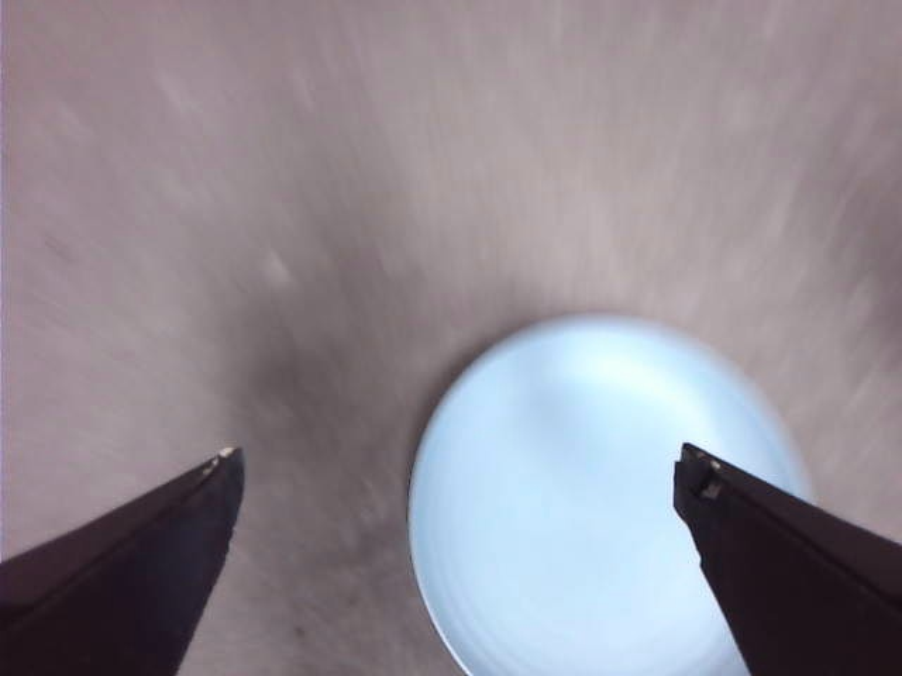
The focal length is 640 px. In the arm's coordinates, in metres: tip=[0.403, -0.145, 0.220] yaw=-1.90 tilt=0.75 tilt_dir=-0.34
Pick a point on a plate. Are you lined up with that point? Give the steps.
Plate: at (553, 552)
Going straight down, the gripper lands at: (459, 547)
Error right in the image ≈ 0.046 m
Error up in the image ≈ -0.002 m
Image right, in the arm's axes = (cos(yaw), sin(yaw)) = (cos(-1.90), sin(-1.90)) = (-0.323, -0.946)
Image up, in the arm's axes = (-sin(yaw), cos(yaw)) = (0.946, -0.323)
Move = error right × image right + error up × image up = 0.046 × (-0.323, -0.946) + (-0.002) × (0.946, -0.323) = (-0.017, -0.043) m
Goal = tip + move = (0.403, -0.145) + (-0.017, -0.043) = (0.386, -0.188) m
Length of the move = √((-0.017)² + (-0.043)²) = 0.046 m
Lined up (within 0.02 m)? 0.046 ≥ 0.02, so no
